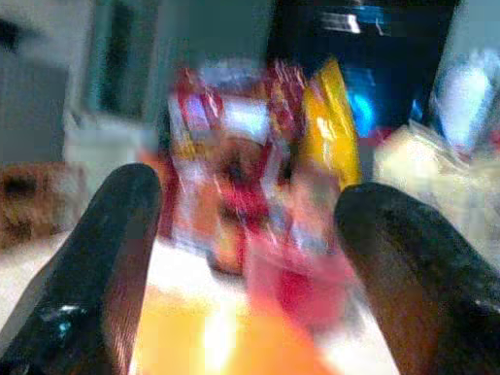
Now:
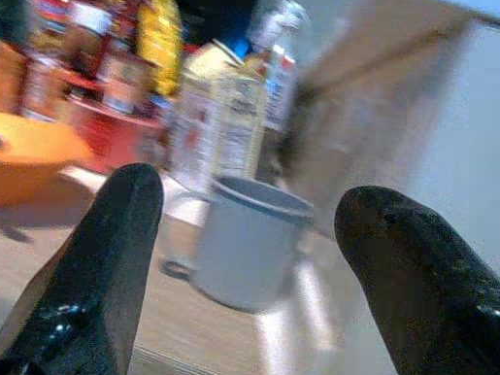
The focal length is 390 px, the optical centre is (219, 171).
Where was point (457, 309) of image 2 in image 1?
on the gripper
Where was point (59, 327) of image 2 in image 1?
on the gripper
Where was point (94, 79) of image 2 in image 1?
[255, 190]
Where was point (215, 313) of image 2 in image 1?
out of view
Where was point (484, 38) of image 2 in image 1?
out of view
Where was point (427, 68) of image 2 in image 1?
out of view
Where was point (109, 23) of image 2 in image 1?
[269, 124]
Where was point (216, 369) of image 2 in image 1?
out of view
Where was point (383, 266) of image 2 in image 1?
on the gripper
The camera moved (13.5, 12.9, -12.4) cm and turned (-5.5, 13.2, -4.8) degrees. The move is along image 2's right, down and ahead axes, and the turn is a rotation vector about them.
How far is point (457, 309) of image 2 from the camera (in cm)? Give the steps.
Match in image 1: it moves with the camera, so can't triangulate
Depth ≈ 5.9 cm
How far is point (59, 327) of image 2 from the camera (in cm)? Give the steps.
Match in image 1: it moves with the camera, so can't triangulate
Depth ≈ 5.2 cm
